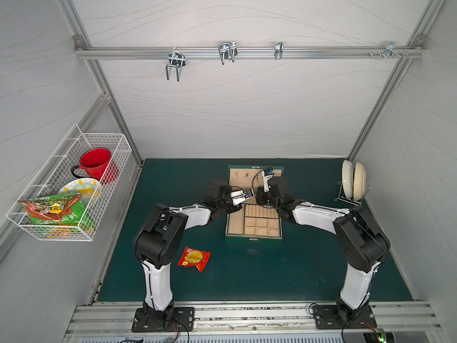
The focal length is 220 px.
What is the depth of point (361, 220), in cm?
53.2
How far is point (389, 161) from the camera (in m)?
0.98
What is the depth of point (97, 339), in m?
0.72
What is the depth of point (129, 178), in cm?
118.8
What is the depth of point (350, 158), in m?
1.25
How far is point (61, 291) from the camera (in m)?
0.72
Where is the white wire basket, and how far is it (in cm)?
(70, 198), 56.5 cm
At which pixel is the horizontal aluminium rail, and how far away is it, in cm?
(80, 52), 78.1 cm
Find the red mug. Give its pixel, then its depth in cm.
(98, 161), 68.3 cm
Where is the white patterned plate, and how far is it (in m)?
(88, 188), 0.684 m
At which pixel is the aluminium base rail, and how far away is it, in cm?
(102, 319), 76.3 cm
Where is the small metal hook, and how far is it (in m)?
(278, 50), 0.802 m
